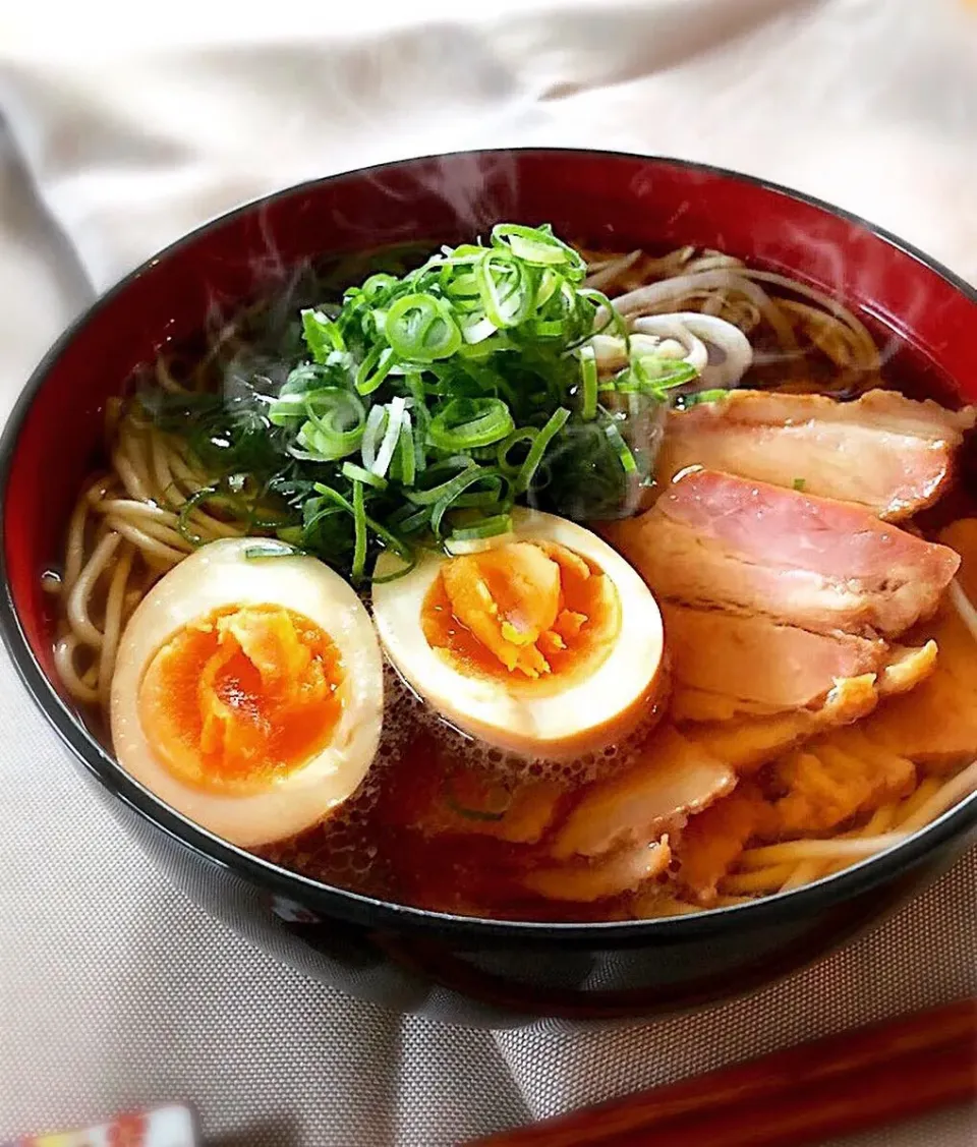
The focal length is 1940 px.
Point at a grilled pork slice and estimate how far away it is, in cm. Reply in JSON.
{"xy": [785, 557], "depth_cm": 33.1}
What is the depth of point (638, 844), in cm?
30.0
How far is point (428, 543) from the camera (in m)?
0.324
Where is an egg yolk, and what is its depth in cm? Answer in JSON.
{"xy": [242, 697], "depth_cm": 30.7}
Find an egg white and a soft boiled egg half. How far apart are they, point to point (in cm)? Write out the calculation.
Egg white: pixel (254, 588), depth ≈ 32.0 cm
Soft boiled egg half: pixel (247, 692), depth ≈ 30.8 cm
Gap across the image ≈ 1.6 cm
Depth gap = 32.0 - 30.8 = 1.2 cm
Distance = √(gap across the image² + depth gap²) = √(1.6² + 1.2²) = 2.0 cm
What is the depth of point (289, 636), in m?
0.311
